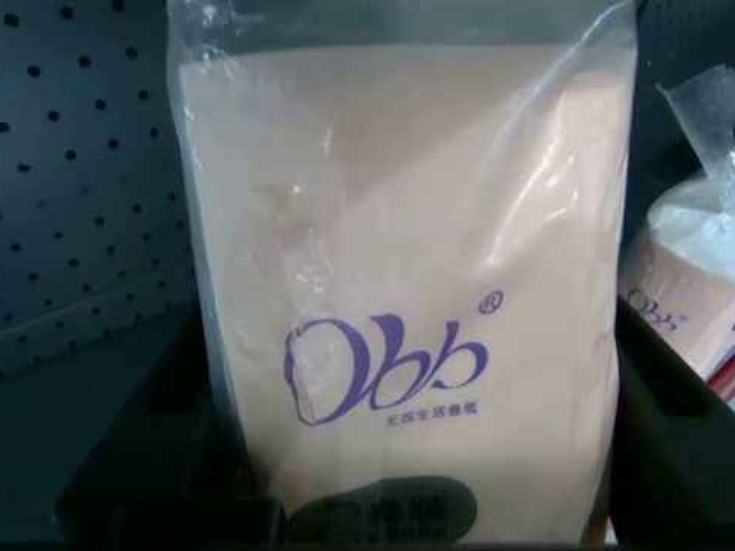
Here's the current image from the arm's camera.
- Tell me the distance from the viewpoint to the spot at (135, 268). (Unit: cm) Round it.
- 40 cm.
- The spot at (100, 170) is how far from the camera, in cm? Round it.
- 35 cm.
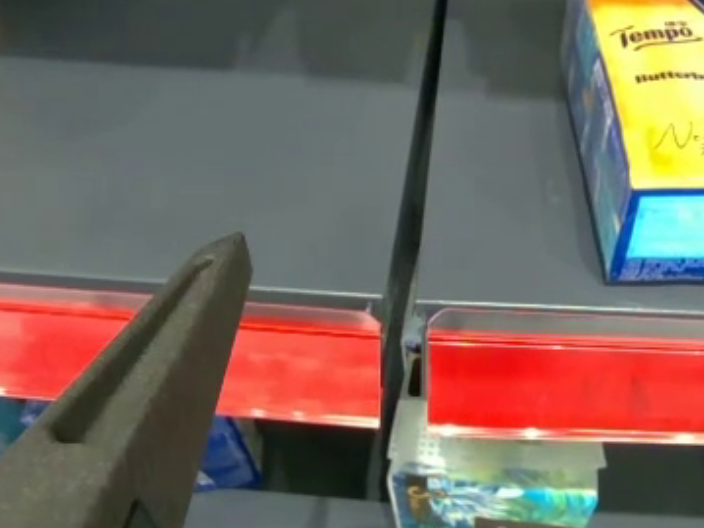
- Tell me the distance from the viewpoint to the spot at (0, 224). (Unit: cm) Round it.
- 27 cm.
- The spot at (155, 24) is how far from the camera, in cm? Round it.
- 36 cm.
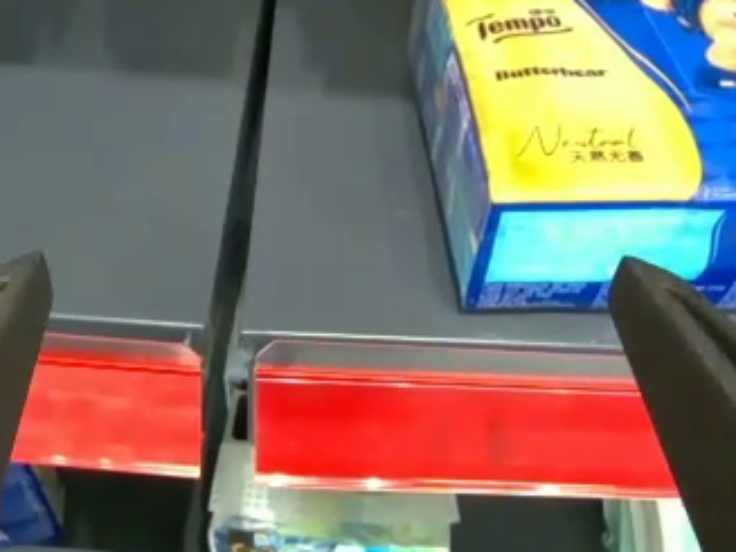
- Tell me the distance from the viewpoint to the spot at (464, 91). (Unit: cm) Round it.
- 23 cm.
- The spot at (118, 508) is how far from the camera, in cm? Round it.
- 61 cm.
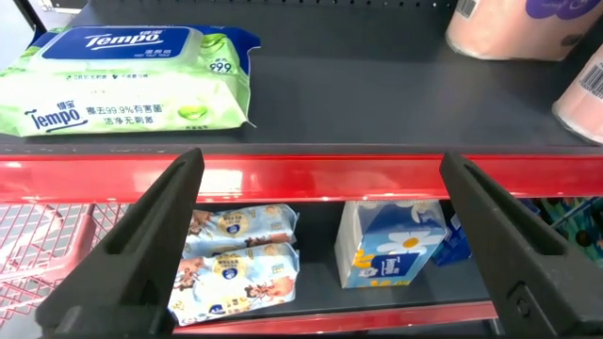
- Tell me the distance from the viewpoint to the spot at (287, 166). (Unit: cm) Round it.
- 25 cm.
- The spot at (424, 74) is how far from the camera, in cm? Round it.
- 34 cm.
